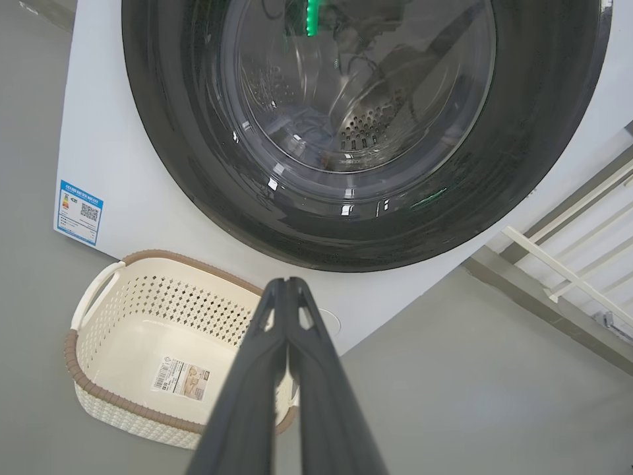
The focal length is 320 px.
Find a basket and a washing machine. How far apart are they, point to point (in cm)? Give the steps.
Basket: pixel (154, 337), depth ≈ 49.2 cm
Washing machine: pixel (312, 139), depth ≈ 39.3 cm
Gap across the image ≈ 36.6 cm
Depth gap = 49.2 - 39.3 = 9.9 cm
Straight-line distance = √(gap across the image² + depth gap²) = √(36.6² + 9.9²) = 37.9 cm
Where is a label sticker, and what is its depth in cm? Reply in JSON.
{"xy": [81, 206], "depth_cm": 47.2}
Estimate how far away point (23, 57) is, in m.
0.776
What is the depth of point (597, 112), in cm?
32.2
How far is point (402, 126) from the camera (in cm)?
36.5
